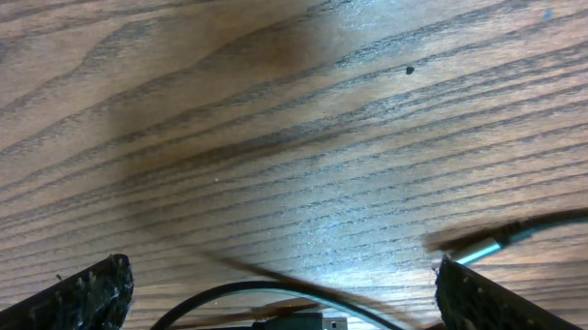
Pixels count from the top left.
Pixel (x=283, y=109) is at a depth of 4.8 in.
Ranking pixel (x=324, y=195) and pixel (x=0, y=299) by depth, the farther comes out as pixel (x=0, y=299).
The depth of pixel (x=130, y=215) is 5.5 in.
